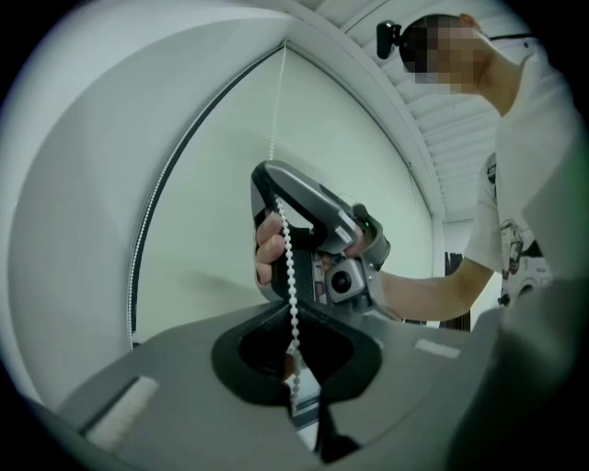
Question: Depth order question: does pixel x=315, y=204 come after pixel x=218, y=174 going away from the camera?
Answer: no

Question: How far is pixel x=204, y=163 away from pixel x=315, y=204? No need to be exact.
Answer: around 9 inches

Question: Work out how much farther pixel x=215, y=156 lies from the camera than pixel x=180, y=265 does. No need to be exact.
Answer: around 2 inches

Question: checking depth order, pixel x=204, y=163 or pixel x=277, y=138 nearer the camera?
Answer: pixel x=204, y=163

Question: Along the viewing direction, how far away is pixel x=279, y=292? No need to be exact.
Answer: around 4 inches

